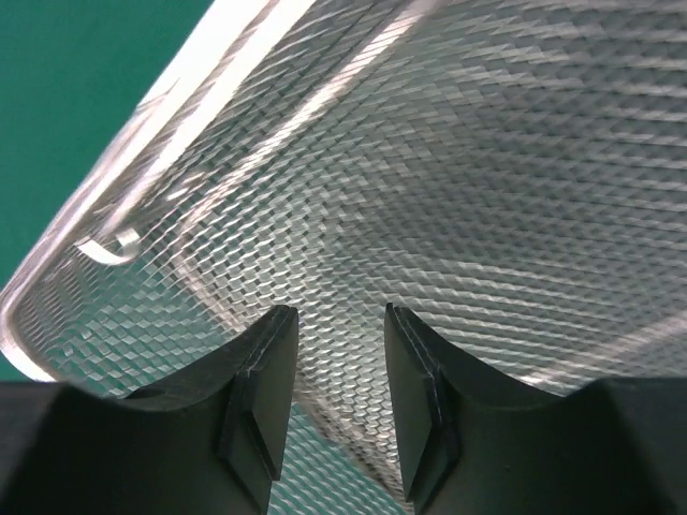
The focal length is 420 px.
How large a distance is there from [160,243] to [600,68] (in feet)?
0.590

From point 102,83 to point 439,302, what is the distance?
0.158 meters

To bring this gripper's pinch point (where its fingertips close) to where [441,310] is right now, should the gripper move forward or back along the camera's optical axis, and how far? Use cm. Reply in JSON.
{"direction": "forward", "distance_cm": 3.2}

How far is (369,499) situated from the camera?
26.7cm

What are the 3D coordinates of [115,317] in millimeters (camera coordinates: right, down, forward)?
(-119, 32, 221)

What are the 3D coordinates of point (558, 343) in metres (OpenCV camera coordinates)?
(0.093, 0.037, 0.179)

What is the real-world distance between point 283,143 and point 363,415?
149mm

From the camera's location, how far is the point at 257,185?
168 mm

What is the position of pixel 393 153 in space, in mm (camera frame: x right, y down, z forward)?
(19, -36, 151)

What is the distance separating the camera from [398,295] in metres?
0.181

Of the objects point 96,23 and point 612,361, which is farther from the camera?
point 612,361

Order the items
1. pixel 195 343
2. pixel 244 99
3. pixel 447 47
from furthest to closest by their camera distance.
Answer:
pixel 195 343
pixel 244 99
pixel 447 47

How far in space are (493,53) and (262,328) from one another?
0.353 feet

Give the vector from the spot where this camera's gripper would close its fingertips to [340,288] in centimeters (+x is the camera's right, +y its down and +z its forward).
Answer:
(0.3, -0.5, 3.6)

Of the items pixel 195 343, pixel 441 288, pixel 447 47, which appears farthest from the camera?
pixel 195 343

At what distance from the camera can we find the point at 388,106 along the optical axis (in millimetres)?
143

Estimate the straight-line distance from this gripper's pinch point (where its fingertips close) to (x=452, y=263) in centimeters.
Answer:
5.3

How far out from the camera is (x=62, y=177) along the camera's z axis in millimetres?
184

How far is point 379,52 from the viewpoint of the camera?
135 millimetres

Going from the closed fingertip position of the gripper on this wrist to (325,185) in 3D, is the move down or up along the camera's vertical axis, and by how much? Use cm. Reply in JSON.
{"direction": "up", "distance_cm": 4.6}

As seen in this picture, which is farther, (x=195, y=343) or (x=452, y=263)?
(x=195, y=343)

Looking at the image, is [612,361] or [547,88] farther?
[612,361]

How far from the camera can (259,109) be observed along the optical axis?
0.498 feet

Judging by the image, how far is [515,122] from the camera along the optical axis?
0.138 meters

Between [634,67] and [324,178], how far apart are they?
0.104m

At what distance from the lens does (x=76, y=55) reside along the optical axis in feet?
0.507

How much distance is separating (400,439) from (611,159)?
0.366 feet
